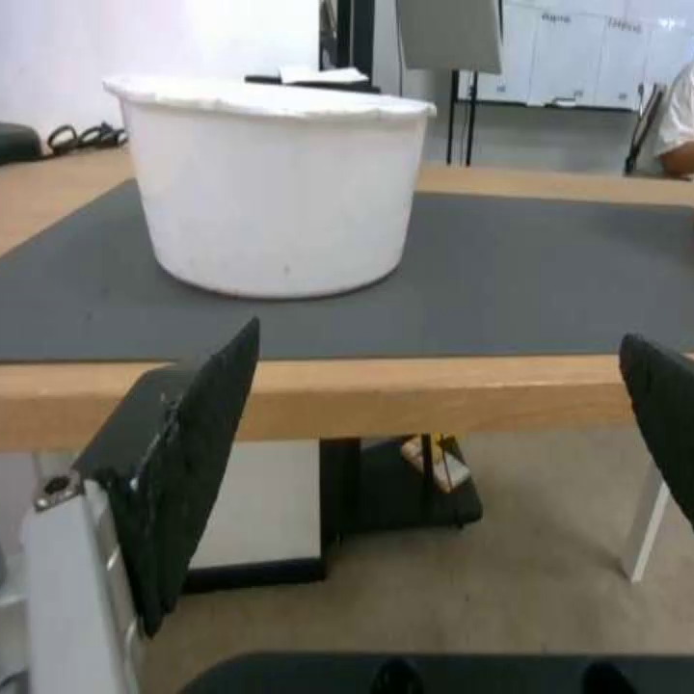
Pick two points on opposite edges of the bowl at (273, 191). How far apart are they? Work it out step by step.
Actual span ≈ 18.6 cm
Edge pixels: (135, 177), (412, 206)
Span in pixels = √((412 - 135)² + (206 - 177)²) = 279 px
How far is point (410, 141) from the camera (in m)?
0.320
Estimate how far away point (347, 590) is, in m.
1.116
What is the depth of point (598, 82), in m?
2.894
